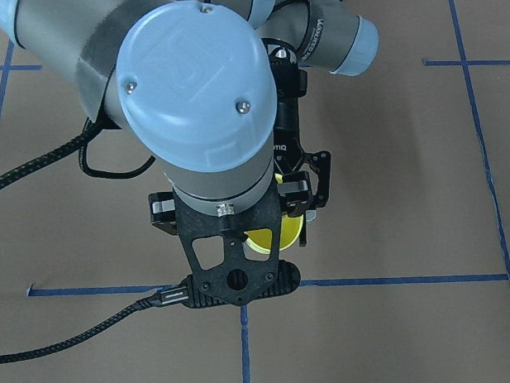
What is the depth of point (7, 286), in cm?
81.7
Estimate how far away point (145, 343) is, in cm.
79.2
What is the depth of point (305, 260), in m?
0.85
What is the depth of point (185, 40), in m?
0.27
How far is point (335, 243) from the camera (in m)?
0.87
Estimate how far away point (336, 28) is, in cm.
69.6
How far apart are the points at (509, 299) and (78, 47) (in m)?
0.73
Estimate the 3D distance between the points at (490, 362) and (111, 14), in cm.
71.0
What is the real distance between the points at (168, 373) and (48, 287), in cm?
21.5
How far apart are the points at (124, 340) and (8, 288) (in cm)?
18.8
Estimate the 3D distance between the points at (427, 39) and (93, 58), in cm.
86.0
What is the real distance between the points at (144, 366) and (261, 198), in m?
0.47
